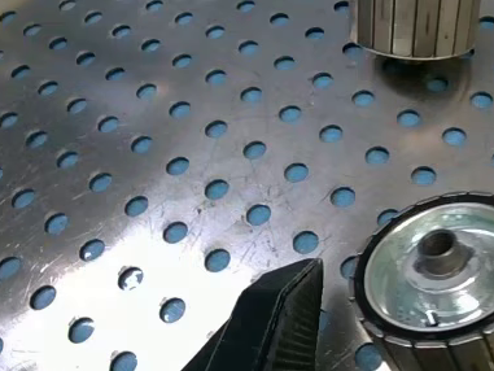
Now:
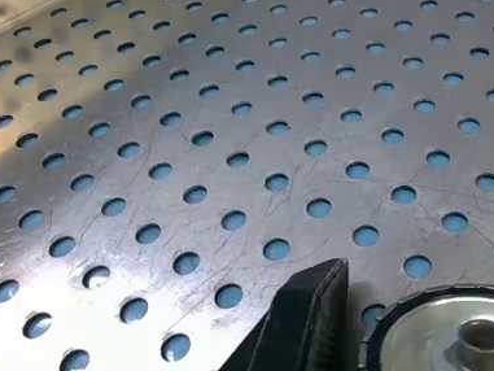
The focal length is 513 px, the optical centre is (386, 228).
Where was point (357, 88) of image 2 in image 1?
out of view
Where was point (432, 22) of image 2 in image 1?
out of view
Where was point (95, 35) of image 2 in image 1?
out of view
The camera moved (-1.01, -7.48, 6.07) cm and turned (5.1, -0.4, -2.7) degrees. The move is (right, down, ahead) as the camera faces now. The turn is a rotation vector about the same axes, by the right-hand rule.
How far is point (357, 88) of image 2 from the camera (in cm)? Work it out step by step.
Same point in image 1: out of view, so can't triangulate
Estimated depth ≈ 15.2 cm
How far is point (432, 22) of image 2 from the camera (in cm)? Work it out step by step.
Same point in image 1: out of view, so can't triangulate
Estimated depth ≈ 17.1 cm
